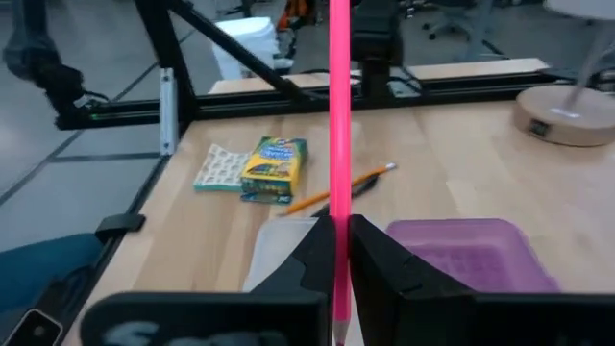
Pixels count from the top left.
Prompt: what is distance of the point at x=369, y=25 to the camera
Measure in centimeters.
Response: Maybe 49.4 cm.

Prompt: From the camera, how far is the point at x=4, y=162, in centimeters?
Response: I'd say 208.1 cm.

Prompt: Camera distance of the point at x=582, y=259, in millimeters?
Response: Around 315 mm.

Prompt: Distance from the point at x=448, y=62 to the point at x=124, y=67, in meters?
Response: 3.097 m

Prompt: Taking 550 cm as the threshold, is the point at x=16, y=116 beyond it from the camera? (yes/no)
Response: no

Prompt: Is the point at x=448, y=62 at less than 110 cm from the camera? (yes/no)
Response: no

